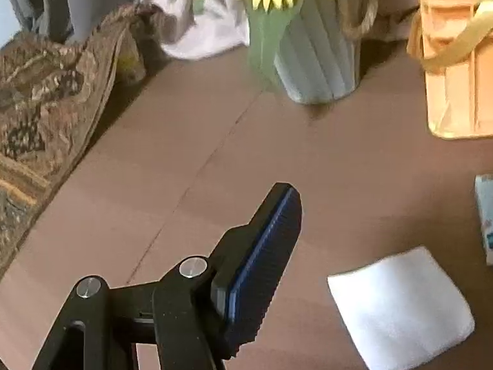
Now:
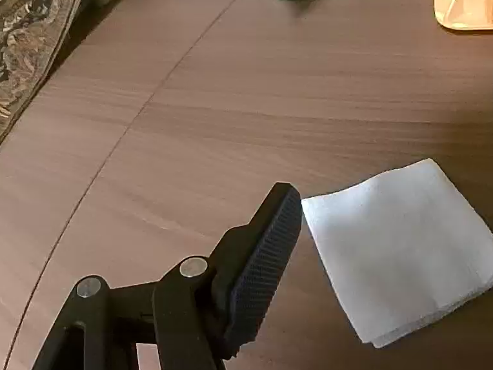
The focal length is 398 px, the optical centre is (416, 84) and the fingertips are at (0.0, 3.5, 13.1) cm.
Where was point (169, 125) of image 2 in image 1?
[207, 211]
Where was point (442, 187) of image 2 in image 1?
[431, 267]
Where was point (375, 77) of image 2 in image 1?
[379, 178]
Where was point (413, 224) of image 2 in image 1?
[409, 293]
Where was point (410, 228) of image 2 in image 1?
[407, 296]
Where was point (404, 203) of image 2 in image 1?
[403, 278]
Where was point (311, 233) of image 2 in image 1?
[335, 300]
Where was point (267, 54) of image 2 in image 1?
[289, 155]
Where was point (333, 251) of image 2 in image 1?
[351, 313]
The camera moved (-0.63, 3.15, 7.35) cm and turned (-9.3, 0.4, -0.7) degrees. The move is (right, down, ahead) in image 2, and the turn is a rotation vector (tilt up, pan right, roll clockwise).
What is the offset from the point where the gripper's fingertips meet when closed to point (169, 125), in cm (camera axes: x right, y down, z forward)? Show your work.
Same point in image 1: (207, 211)
Lens distortion: too large to triangulate
Depth ≈ 25.8 cm
Right of the camera ≈ -18.7 cm
Down from the camera ≈ 3.1 cm
Offset = (right, down, depth) - fingertips = (-18.7, 3.1, 25.8) - (0.0, 3.5, 13.1) = (-18.7, -0.4, 12.7) cm
Between the fingers? no
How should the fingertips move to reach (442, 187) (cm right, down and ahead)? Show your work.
Same point in image 1: (431, 267)
Lens distortion: noticeable, but triangulation still works here
With the camera's turn undone = (431, 267) rotated by (9.3, -0.4, 0.7) degrees = (426, 194)
Disparity in x = 426 - 442 = -16 px
Pixels from centre = 426 - 416 = 10 px
Depth = (focal length · move right - pixels from centre · move ahead) / disparity = (398 · (-0.63) - 10 · 7.35) / (-16) = (-250.74 - 73.5) / (-16) = -324.24 / (-16) = 20.3 cm
Right of the camera = (x - centre x) · depth / focal length = (442 - 416) · 20.3 / 398 = 1.3 cm
Down from the camera = (y - centre y) · depth / focal length = (187 - 84) · 20.3 / 398 = 5.3 cm
Offset = (right, down, depth) - fingertips = (1.3, 5.3, 20.3) - (0.0, 3.5, 13.1) = (1.3, 1.8, 7.2) cm
Between the fingers? no
